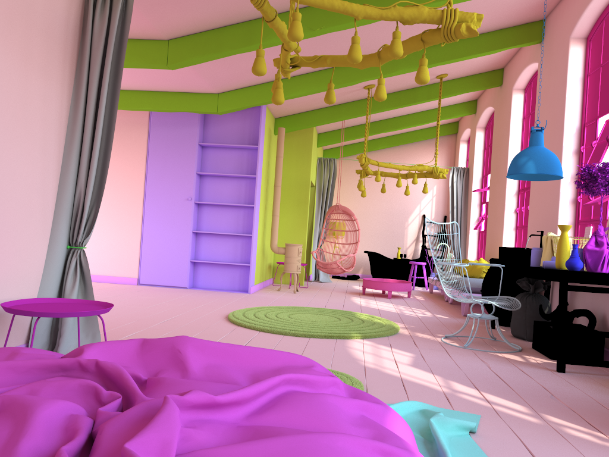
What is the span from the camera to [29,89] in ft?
11.0

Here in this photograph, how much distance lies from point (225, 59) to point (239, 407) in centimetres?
553

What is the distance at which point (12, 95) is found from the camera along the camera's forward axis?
321 cm

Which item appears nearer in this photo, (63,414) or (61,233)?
(63,414)

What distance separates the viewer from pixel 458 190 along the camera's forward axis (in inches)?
452

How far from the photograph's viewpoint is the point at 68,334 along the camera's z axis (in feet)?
11.9

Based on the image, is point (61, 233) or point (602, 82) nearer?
point (61, 233)

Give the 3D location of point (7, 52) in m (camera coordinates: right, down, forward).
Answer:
(-1.77, -1.08, 3.14)

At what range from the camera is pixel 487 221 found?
958 cm

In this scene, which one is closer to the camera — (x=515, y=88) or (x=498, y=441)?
(x=498, y=441)

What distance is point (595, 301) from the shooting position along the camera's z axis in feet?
16.9

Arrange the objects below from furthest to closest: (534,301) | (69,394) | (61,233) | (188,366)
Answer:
(534,301) > (61,233) > (188,366) > (69,394)

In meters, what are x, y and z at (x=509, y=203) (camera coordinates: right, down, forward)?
(3.32, -0.50, 8.55)

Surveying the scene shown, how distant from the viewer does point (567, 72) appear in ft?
20.6

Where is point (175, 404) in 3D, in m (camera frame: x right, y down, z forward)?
(-0.33, 0.43, 1.35)

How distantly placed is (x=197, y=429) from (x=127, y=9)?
11.4 feet

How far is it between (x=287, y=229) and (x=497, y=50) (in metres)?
5.04

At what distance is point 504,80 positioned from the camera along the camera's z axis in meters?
9.08

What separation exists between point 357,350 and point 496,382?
121 centimetres

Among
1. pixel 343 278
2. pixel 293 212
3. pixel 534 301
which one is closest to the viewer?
pixel 534 301

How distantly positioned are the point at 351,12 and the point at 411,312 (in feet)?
16.2

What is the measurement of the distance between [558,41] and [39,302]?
6.52 m

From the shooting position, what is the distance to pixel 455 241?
11.4 metres
